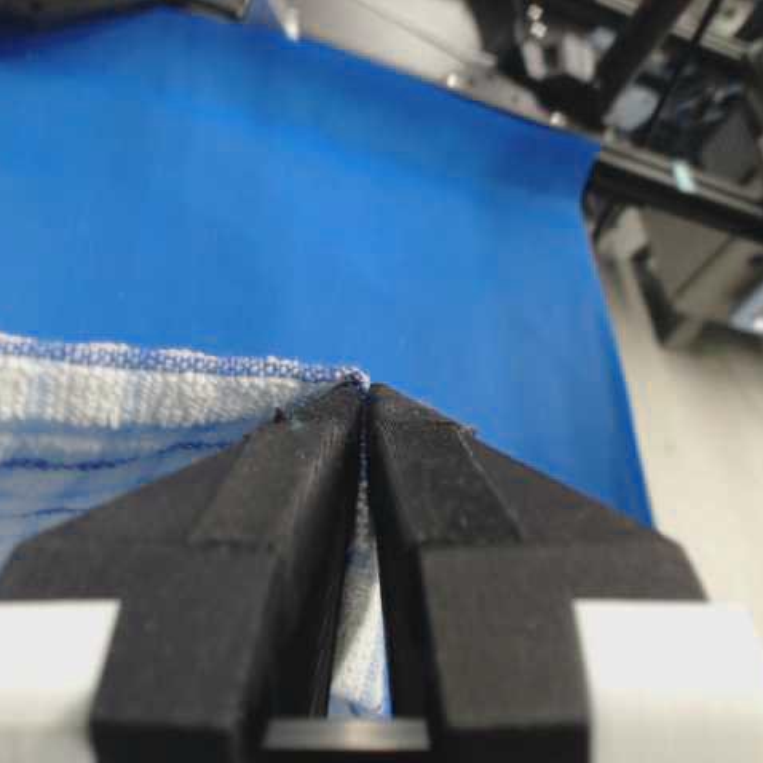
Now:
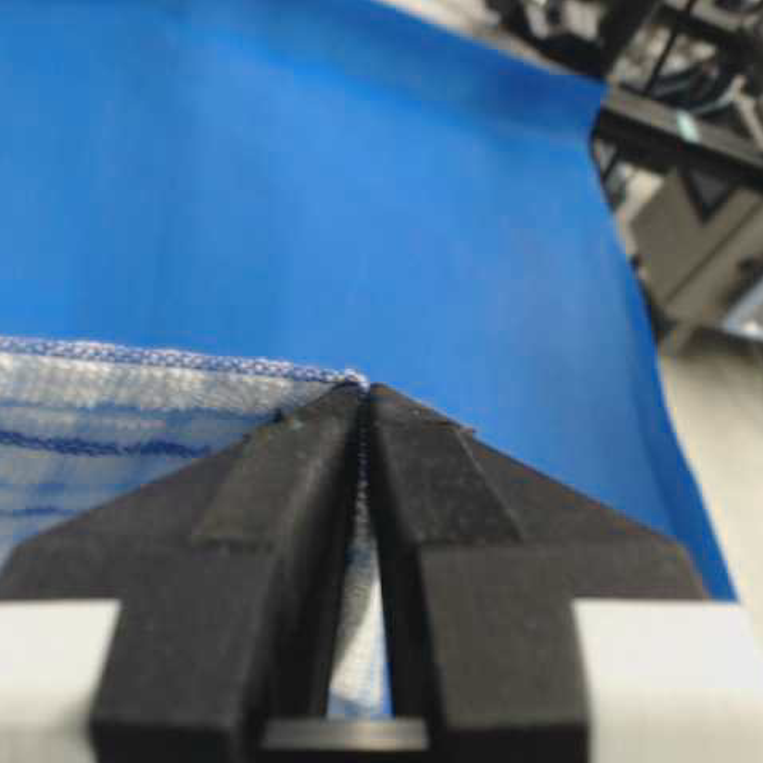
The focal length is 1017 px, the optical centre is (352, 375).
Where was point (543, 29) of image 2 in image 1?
[540, 70]
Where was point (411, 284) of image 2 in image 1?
[392, 371]
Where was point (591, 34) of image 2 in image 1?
[588, 74]
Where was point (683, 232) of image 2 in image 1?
[694, 226]
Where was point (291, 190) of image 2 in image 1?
[272, 274]
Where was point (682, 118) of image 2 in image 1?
[678, 168]
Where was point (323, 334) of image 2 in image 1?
hidden
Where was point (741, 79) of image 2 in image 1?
[743, 112]
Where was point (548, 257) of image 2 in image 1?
[534, 331]
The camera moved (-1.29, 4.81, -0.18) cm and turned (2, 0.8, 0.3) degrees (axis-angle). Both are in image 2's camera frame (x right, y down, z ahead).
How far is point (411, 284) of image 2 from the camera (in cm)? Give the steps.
Same point in image 1: (392, 371)
Lens distortion: small
Without the rotation = (392, 371) rotated by (-2, -0.8, -0.3) degrees = (378, 406)
Parallax in y = 406 - 284 = 122 px
Pixels from centre = 406 - 375 = 31 px
Depth = (focal length × move down - pixels from centre × move ahead) / parallax = (1017 × 4.81 - 31 × (-0.18)) / 122 = (4891.77 - (-5.58)) / 122 = 4897.35 / 122 = 40.1 cm
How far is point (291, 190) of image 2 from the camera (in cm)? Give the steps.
Same point in image 1: (272, 274)
Lens distortion: small
Without the rotation = (272, 274) rotated by (-2, -0.8, -0.3) degrees = (258, 310)
Parallax in y = 310 - 190 = 120 px
Pixels from centre = 310 - 375 = -65 px
Depth = (focal length × move down - pixels from centre × move ahead) / parallax = (1017 × 4.81 - (-65) × (-0.18)) / 120 = (4891.77 - 11.7) / 120 = 4880.07 / 120 = 40.7 cm
